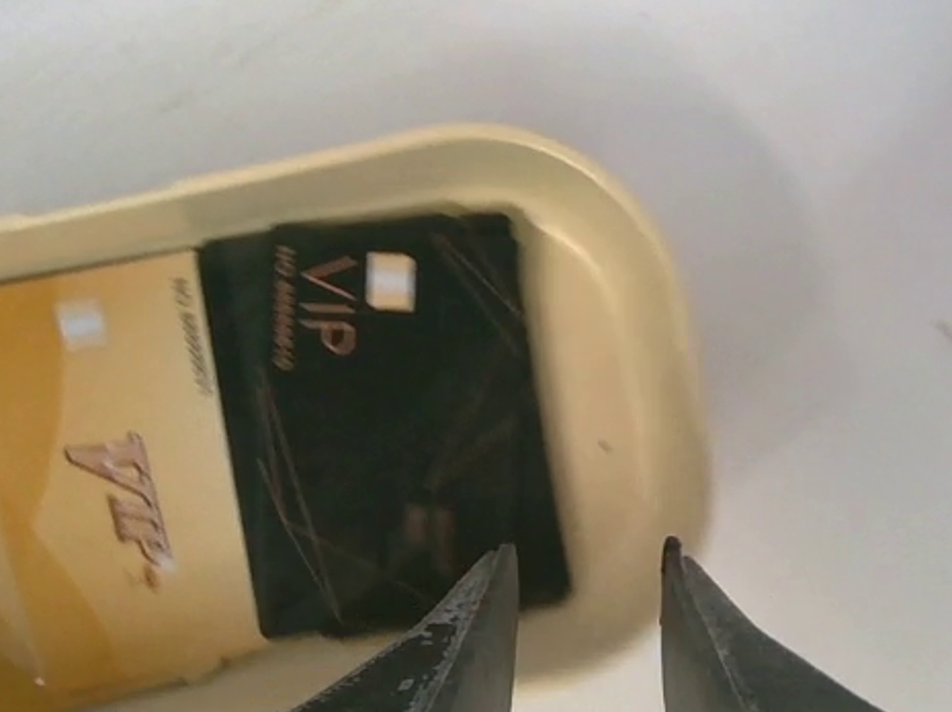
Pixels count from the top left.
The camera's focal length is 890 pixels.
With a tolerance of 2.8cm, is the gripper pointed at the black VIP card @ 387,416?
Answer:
no
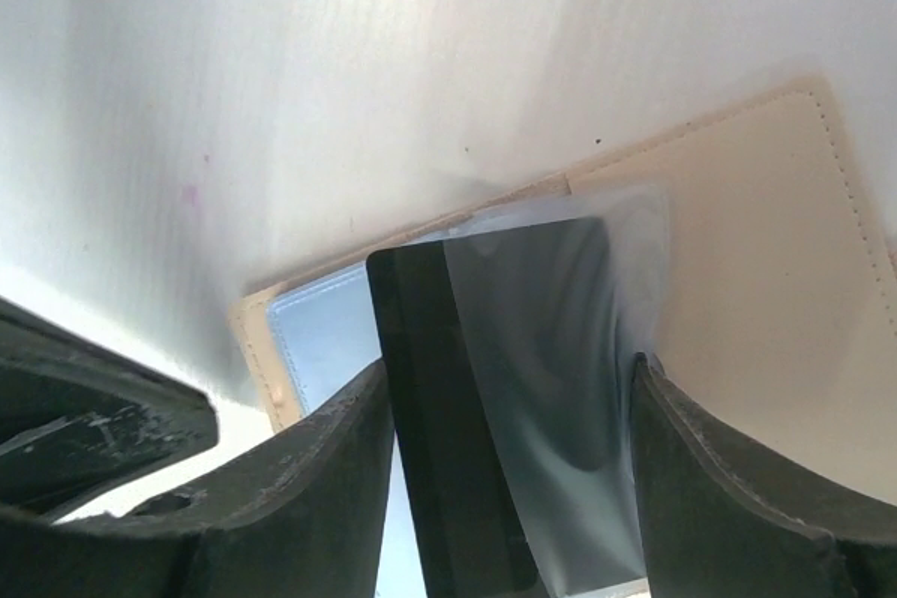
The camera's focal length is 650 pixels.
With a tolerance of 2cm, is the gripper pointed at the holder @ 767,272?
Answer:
no
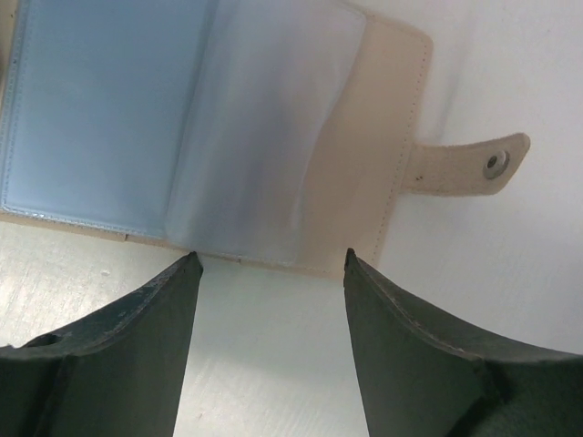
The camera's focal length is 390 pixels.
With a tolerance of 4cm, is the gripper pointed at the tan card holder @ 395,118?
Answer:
no
